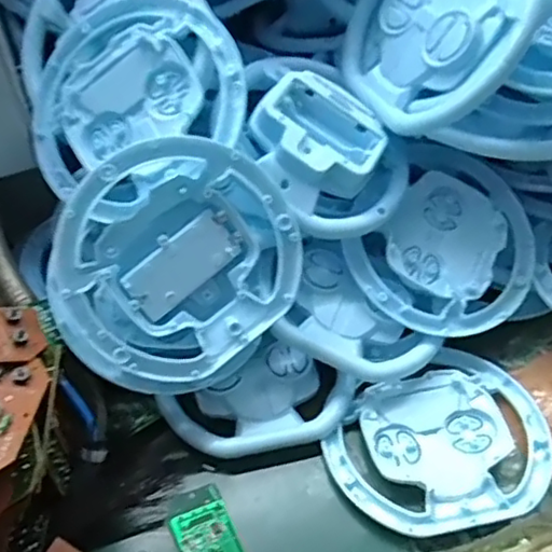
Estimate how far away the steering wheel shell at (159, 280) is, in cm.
29.7
